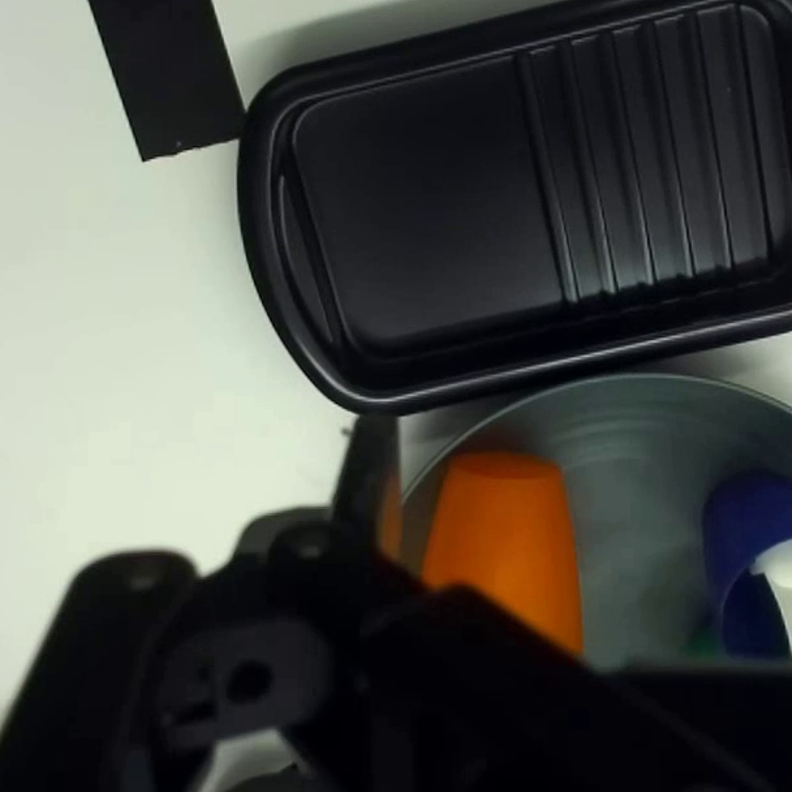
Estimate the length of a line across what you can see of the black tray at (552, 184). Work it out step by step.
Actual size ≈ 14.9 cm
Opposite edges: (515, 14), (602, 366)
Apparent size = √((602 - 515)² + (366 - 14)²) = 363 px
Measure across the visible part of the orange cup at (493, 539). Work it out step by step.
Actual size ≈ 6.4 cm
Opposite edges: (432, 524), (576, 560)
Apparent size = √((576 - 432)² + (560 - 524)²) = 148 px
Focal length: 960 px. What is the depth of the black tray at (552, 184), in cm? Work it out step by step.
Distance = focal length × actual size / apparent size = 960 × 14.9 / 363 = 39.4 cm
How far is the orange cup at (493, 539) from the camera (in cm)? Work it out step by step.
Distance = focal length × actual size / apparent size = 960 × 6.4 / 148 = 41.5 cm
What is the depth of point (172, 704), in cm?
9.8
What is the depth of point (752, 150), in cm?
40.3
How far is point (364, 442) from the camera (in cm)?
14.3
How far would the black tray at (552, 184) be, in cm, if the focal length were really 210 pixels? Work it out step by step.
Distance = focal length × actual size / apparent size = 210 × 14.9 / 363 = 8.6 cm
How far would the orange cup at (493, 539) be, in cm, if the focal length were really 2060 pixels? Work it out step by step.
Distance = focal length × actual size / apparent size = 2060 × 6.4 / 148 = 89.1 cm
